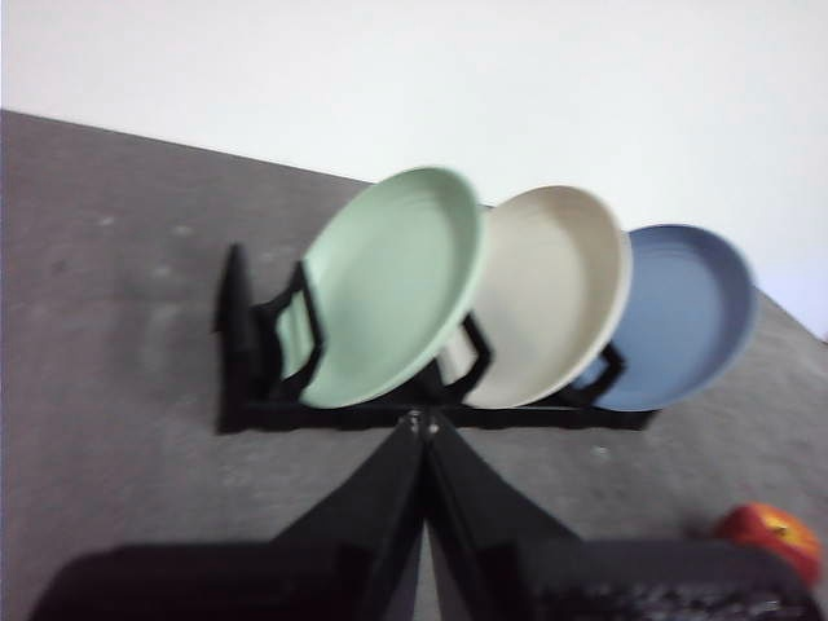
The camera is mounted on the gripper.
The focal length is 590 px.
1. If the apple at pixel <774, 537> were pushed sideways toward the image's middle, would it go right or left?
left
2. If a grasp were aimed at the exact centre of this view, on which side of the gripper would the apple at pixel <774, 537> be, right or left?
right
